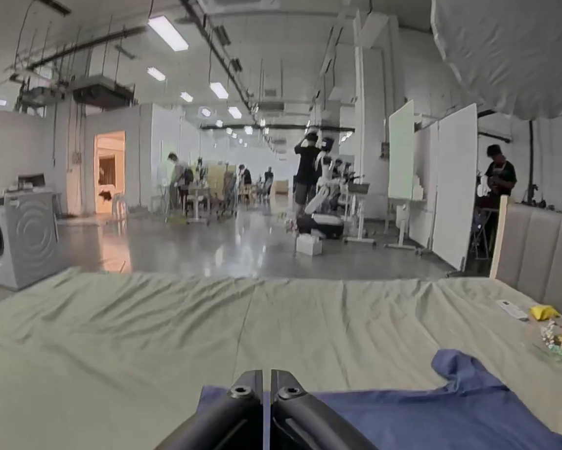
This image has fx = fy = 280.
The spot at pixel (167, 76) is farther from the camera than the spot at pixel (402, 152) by 2.69m.
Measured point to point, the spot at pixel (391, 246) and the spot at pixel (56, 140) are 7.98m apart.
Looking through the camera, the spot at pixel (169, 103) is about 7.15m away.
